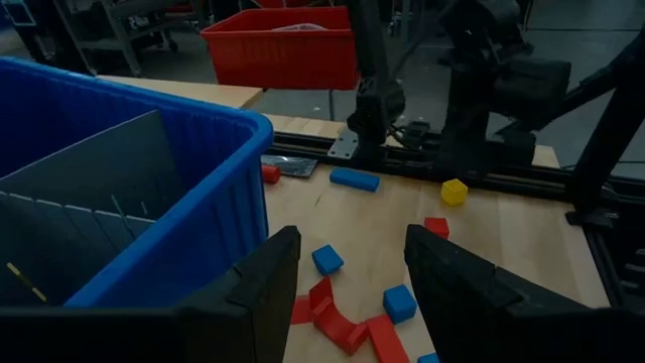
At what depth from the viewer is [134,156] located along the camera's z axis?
45.4 cm

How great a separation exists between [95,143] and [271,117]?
510 millimetres

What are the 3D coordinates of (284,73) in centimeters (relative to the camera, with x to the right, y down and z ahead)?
(-14.4, -39.9, 117.0)

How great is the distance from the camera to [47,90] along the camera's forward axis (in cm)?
53.3

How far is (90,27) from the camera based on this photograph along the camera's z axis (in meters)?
3.38

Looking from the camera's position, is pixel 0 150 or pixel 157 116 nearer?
pixel 157 116

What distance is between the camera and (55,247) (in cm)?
36.4

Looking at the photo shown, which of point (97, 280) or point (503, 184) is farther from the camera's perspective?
point (503, 184)

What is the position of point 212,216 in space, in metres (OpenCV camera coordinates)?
(-0.115, 0.033, 0.332)

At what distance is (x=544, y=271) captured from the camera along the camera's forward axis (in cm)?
44.4

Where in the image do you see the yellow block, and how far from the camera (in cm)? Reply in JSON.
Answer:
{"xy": [455, 190], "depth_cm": 54.6}

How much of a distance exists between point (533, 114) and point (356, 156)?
33.1cm

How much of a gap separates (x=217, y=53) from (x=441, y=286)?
126.6 cm

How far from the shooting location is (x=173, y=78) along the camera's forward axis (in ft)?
10.62

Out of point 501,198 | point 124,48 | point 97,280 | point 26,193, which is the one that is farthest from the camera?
point 124,48

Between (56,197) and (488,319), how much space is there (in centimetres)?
46.9

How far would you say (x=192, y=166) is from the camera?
50.2 centimetres

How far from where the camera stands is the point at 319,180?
2.081 feet
